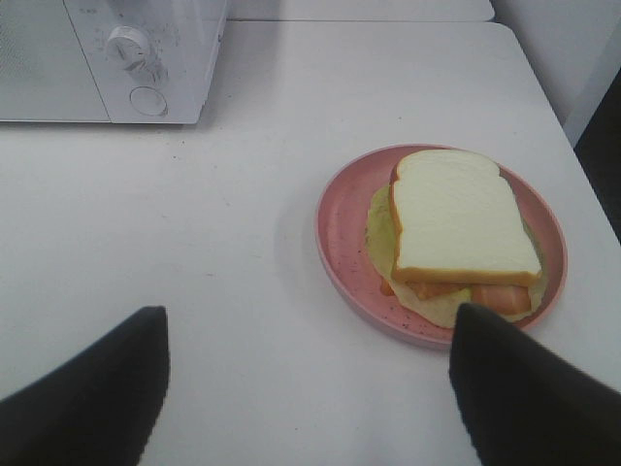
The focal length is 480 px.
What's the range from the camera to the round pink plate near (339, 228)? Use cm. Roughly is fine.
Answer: 43 cm
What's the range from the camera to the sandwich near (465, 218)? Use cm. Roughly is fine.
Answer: 38 cm
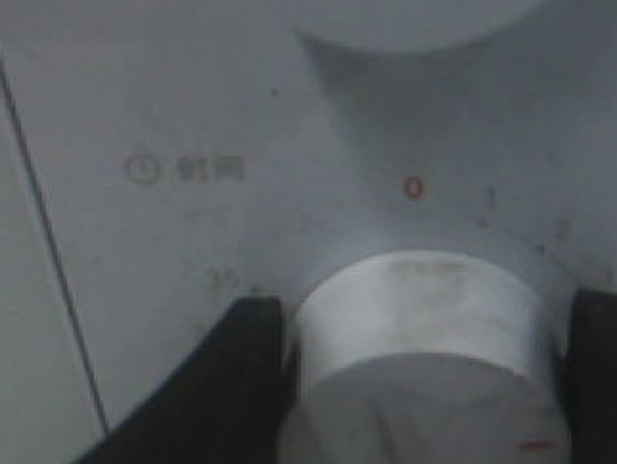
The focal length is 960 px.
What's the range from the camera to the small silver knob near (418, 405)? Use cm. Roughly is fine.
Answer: 11 cm
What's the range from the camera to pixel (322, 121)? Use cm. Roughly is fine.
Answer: 11 cm
